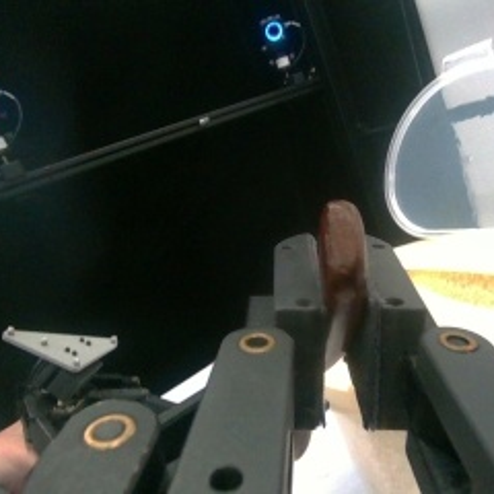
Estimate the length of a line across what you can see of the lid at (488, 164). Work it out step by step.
Real size ≈ 12.2 cm
Edges: (483, 58), (491, 227)
Apparent size = √((491 − 483)² + (227 − 58)²) = 169 px
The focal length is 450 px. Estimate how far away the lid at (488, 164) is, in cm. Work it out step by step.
Distance from the camera = focal length × real size / apparent size = 450 × 12.2 / 169 = 32.5 cm
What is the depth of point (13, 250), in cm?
106.8
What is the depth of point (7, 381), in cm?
109.0
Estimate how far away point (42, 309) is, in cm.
111.9
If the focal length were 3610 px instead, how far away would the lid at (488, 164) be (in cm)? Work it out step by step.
Distance from the camera = focal length × real size / apparent size = 3610 × 12.2 / 169 = 260.6 cm
